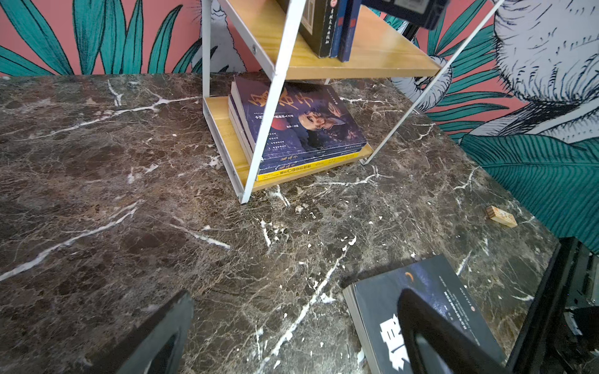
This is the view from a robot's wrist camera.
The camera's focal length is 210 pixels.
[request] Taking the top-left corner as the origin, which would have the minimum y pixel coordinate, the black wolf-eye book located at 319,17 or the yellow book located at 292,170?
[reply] the black wolf-eye book
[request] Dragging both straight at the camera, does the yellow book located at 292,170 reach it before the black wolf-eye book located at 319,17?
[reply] no
